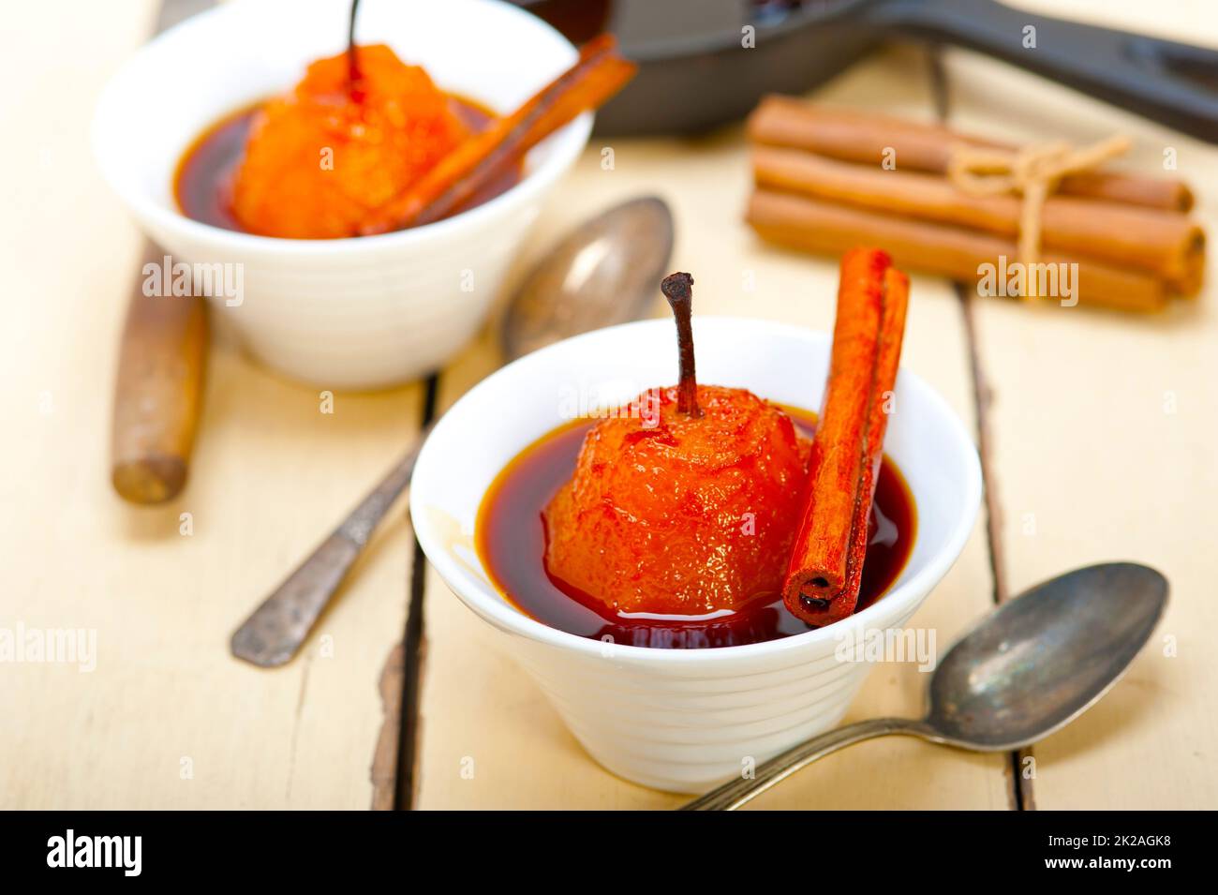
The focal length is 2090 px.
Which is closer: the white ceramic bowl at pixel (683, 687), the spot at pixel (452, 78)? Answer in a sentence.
The white ceramic bowl at pixel (683, 687) and the spot at pixel (452, 78) differ in depth, and the closer of them is the white ceramic bowl at pixel (683, 687).

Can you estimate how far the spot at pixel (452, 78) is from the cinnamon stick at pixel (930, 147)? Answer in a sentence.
The cinnamon stick at pixel (930, 147) and the spot at pixel (452, 78) sit about 13.3 centimetres from each other.

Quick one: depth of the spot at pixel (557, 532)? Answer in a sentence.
The camera is separated from the spot at pixel (557, 532) by 43.3 centimetres.

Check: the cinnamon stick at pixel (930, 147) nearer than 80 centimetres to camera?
Yes

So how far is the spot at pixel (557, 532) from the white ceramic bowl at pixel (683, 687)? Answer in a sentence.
The spot at pixel (557, 532) and the white ceramic bowl at pixel (683, 687) are 5.0 centimetres apart.

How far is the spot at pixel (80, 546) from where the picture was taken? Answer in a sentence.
Looking through the camera, the spot at pixel (80, 546) is about 50.2 centimetres away.

